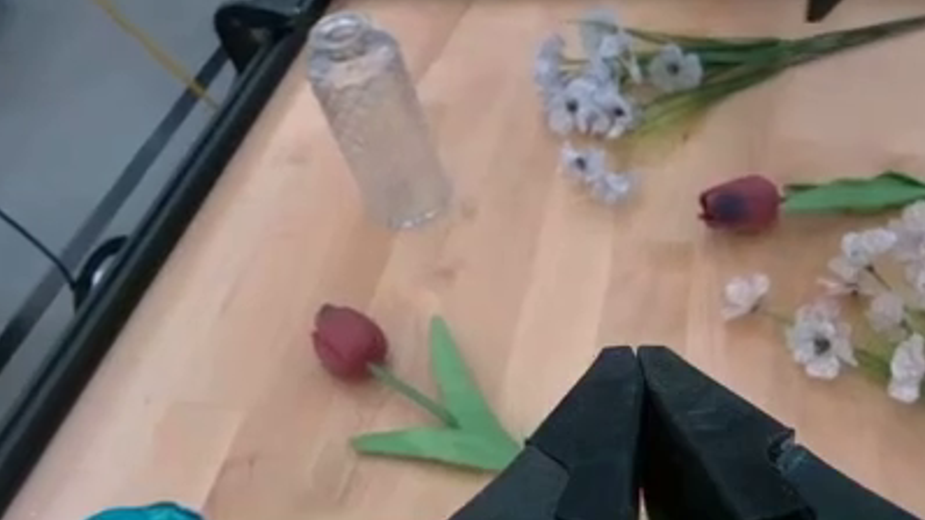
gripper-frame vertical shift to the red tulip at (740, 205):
Down: 5.9 centimetres
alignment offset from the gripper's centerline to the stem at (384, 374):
Left: 10.9 centimetres, down: 14.2 centimetres
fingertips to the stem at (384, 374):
32.2 centimetres
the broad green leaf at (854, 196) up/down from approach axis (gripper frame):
Down: 5.5 centimetres
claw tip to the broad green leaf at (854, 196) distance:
36.0 centimetres
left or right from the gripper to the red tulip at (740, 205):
Right
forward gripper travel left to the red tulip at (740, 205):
31.4 centimetres
